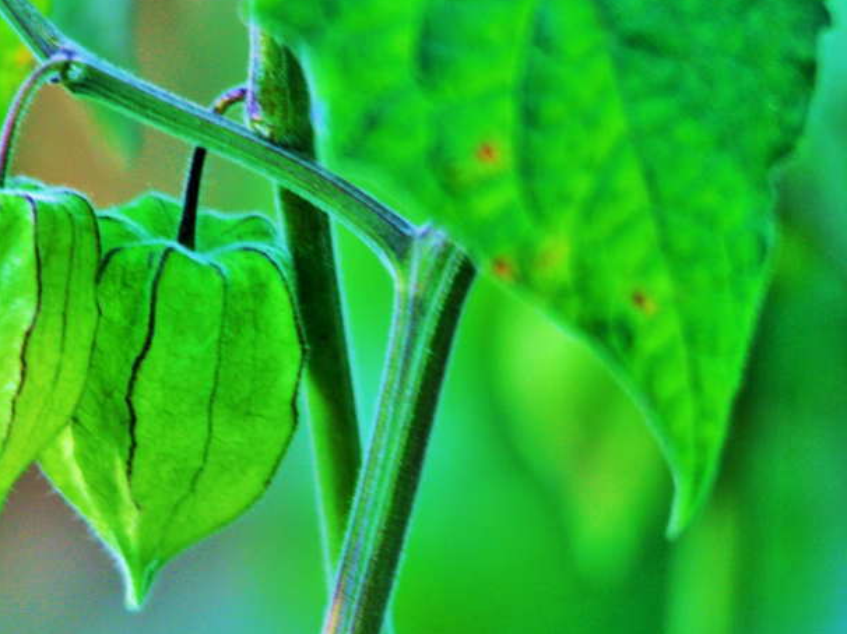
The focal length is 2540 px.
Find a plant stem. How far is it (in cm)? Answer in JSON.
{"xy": [199, 169], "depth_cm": 20.8}
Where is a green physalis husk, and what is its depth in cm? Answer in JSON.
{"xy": [181, 387], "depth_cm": 19.7}
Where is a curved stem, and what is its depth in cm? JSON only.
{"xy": [21, 112], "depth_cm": 20.0}
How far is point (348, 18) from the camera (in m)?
0.154
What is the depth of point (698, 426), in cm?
15.5
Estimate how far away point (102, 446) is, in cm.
20.0
